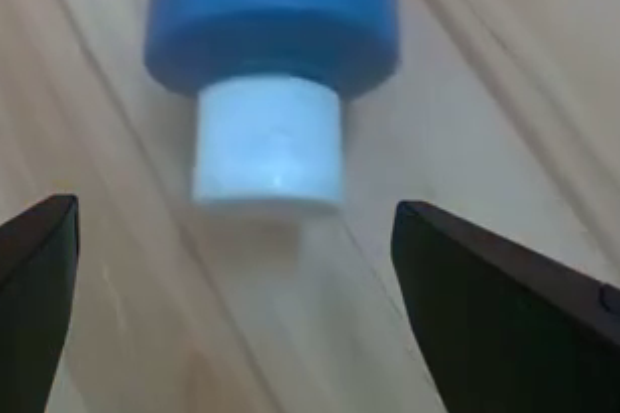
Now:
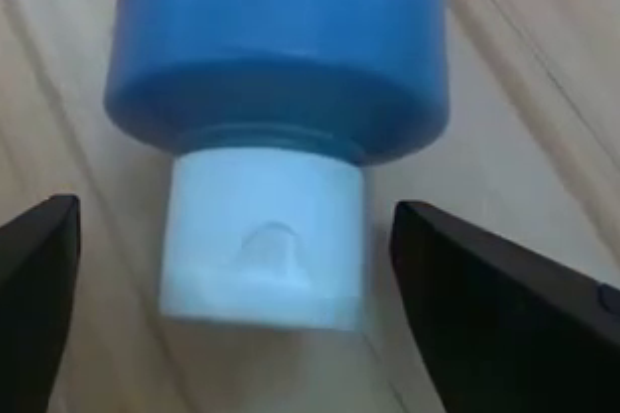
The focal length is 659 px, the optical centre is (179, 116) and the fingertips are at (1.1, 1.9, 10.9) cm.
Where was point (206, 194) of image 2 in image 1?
[225, 114]
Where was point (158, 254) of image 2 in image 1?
[189, 164]
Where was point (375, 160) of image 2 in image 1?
[351, 90]
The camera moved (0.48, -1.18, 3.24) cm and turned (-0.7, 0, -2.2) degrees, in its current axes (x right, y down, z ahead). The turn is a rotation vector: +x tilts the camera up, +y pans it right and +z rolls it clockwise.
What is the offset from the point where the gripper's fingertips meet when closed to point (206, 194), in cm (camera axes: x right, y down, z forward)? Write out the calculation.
In image 1: (225, 114)
Lens distortion: small
With the camera's turn undone = (225, 114) rotated by (0.7, 0, 2.2) degrees = (225, 108)
Shift in y = 108 - 194 = -86 px
Pixels from centre = 108 - 116 = -8 px
Depth = (focal length * move down - pixels from centre * move ahead) / shift = (659 * (-1.18) - (-8) * 3.24) / (-86) = (-777.62 - (-25.92)) / (-86) = -751.7 / (-86) = 8.7 cm
Right of the camera = (x - centre x) * depth / focal length = (206 - 179) * 8.7 / 659 = 0.4 cm
Down from the camera = (y - centre y) * depth / focal length = (194 - 116) * 8.7 / 659 = 1.0 cm
From the fingertips = (right, down, depth) - fingertips = (0.4, 1.0, 8.7) - (1.1, 1.9, 10.9) = (-0.7, -0.9, -2.2) cm
Between the fingers? maybe
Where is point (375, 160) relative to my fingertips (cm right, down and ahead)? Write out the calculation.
In image 1: (351, 90)
Lens distortion: small
With the camera's turn undone = (351, 90) rotated by (0.7, 0, 2.2) degrees = (352, 89)
Shift in y = 89 - 160 = -71 px
Pixels from centre = 89 - 116 = -27 px
Depth = (focal length * move down - pixels from centre * move ahead) / shift = (659 * (-1.18) - (-27) * 3.24) / (-71) = (-777.62 - (-87.48)) / (-71) = -690.14 / (-71) = 9.7 cm
Right of the camera = (x - centre x) * depth / focal length = (375 - 179) * 9.7 / 659 = 2.9 cm
Down from the camera = (y - centre y) * depth / focal length = (160 - 116) * 9.7 / 659 = 0.6 cm
From the fingertips = (right, down, depth) - fingertips = (2.9, 0.6, 9.7) - (1.1, 1.9, 10.9) = (1.8, -1.3, -1.2) cm
Between the fingers? maybe
